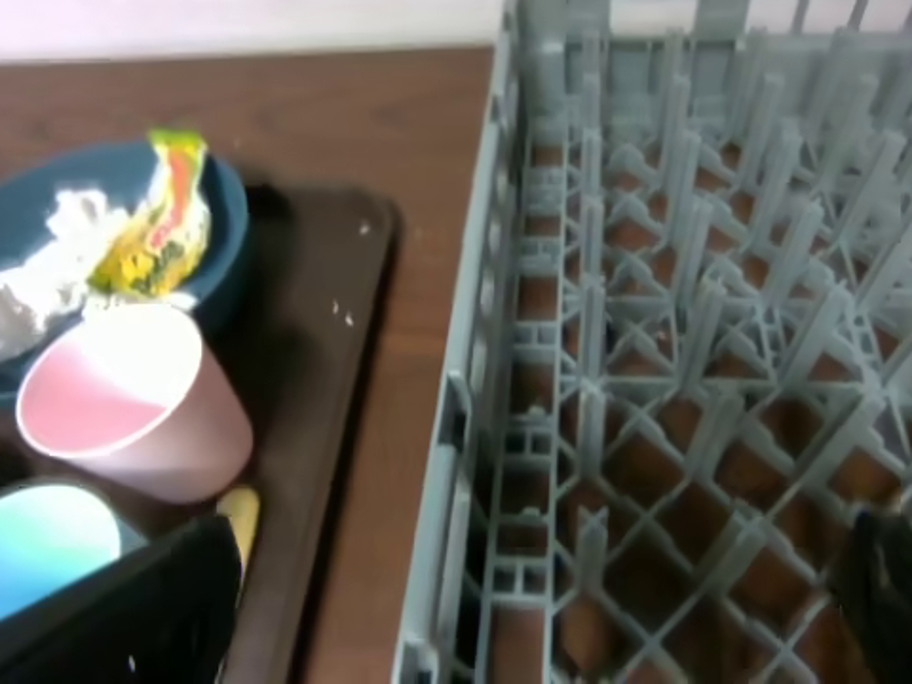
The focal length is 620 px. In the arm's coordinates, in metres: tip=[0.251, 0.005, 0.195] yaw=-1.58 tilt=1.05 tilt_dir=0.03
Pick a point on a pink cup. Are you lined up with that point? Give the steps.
Pink cup: at (118, 398)
Spot straight below the gripper: below the picture
Error right in the picture ≈ -0.209 m
Error up in the picture ≈ 0.120 m
Picture right, in the arm's axes = (cos(yaw), sin(yaw)) = (cos(-1.58), sin(-1.58)) = (-0.009, -1.000)
Picture up, in the arm's axes = (-sin(yaw), cos(yaw)) = (1.000, -0.009)
Move = error right * picture right + error up * picture up = -0.209 * (-0.009, -1.000) + 0.120 * (1.000, -0.009) = (0.122, 0.208) m
Goal = tip + move = (0.251, 0.005) + (0.122, 0.208) = (0.373, 0.213) m
Distance to move = sqrt(0.122^2 + 0.208^2) = 0.241 m
Lined up (within 0.02 m)? 0.241 >= 0.02, so no
